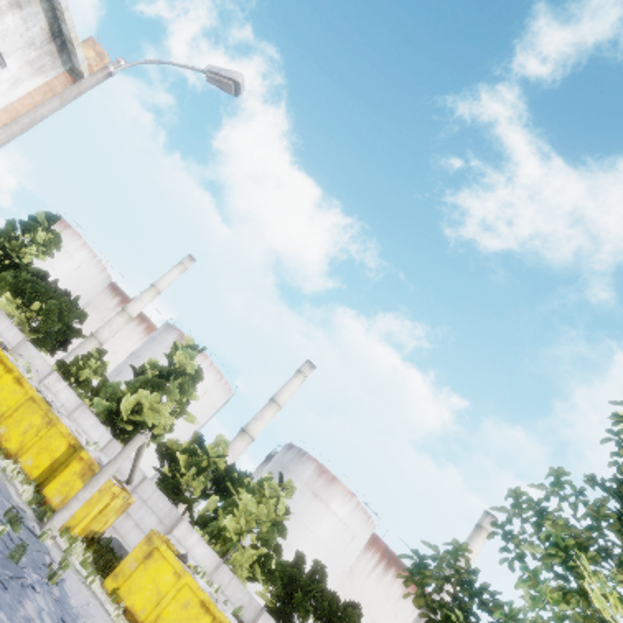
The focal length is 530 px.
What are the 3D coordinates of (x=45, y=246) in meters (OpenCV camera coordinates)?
(-20.26, -4.95, 37.38)

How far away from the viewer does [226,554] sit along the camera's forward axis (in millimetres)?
31539

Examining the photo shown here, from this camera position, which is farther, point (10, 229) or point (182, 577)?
point (10, 229)

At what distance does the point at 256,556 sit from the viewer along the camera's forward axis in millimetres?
30640

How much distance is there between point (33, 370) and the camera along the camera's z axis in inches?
1234

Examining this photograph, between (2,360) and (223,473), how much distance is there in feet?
56.6

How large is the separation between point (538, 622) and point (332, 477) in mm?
55152

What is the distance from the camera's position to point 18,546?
47.6 ft

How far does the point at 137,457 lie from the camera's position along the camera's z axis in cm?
2220

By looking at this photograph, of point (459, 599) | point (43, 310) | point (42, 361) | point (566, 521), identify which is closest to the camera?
point (459, 599)

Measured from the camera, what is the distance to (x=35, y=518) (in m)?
19.9

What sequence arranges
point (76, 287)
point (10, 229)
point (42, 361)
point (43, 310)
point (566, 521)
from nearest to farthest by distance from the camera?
point (566, 521), point (42, 361), point (43, 310), point (10, 229), point (76, 287)

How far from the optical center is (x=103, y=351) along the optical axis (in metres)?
43.8

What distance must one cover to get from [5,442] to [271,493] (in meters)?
15.4

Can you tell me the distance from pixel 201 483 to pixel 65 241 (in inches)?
1880

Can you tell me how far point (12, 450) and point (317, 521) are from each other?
41.0 m

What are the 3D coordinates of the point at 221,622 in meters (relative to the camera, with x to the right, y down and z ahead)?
(-3.58, 11.34, 21.44)

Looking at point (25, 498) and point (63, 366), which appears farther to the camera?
point (63, 366)

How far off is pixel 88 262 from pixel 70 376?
32.6 metres

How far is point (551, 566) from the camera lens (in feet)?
29.2

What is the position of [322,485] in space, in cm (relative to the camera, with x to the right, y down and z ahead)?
(53, 1776, 5993)

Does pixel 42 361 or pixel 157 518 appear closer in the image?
pixel 157 518

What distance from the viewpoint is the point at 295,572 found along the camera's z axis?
32.0 meters
